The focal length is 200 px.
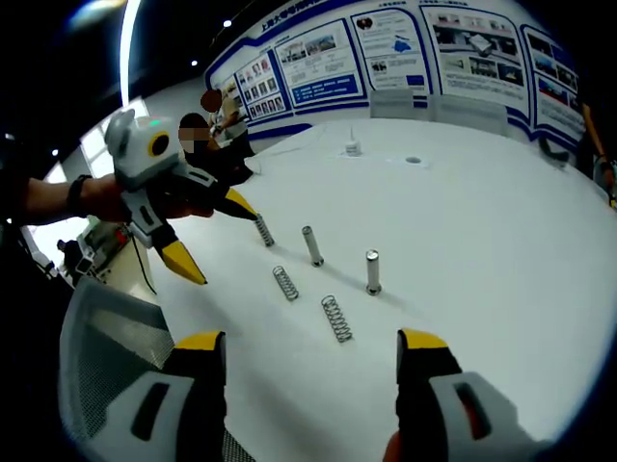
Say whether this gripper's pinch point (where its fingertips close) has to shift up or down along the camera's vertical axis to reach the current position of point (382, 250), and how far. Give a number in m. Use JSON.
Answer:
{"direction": "up", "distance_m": 0.046}

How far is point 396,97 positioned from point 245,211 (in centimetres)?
200.6

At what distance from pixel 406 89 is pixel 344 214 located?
6.751ft

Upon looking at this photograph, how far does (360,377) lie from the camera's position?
14.6 cm

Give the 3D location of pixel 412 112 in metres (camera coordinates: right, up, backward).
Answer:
(0.916, 1.159, -1.426)

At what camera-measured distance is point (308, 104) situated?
2.343 metres

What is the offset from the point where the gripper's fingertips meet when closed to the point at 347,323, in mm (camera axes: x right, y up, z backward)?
(32, -25, -64)

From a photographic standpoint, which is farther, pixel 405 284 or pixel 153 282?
pixel 153 282

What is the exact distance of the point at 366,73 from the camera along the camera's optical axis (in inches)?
62.44

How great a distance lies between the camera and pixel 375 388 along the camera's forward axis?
134 mm

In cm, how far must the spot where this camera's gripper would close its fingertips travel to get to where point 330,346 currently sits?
6.9

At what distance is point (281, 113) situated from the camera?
8.901ft

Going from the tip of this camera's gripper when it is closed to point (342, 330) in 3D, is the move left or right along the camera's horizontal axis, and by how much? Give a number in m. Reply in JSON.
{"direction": "right", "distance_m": 0.026}

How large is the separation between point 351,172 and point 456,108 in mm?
768

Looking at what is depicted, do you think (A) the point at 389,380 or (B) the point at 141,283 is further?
(B) the point at 141,283

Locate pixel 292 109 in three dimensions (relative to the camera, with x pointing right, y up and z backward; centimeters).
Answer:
(-28.8, 191.3, -255.2)

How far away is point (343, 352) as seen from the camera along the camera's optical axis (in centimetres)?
16.9

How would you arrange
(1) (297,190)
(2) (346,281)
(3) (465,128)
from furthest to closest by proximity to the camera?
(3) (465,128)
(1) (297,190)
(2) (346,281)

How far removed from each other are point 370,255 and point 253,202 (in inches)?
14.14

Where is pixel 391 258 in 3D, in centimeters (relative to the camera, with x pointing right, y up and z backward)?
(10.0, -2.5, -24.0)

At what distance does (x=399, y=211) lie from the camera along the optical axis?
0.303 m

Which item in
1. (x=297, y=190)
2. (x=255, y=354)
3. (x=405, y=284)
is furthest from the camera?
(x=297, y=190)

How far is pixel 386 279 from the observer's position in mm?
219

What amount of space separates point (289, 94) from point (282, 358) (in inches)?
123.26

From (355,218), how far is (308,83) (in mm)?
2665

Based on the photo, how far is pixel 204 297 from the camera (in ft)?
0.873

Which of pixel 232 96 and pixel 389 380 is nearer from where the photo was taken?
pixel 389 380
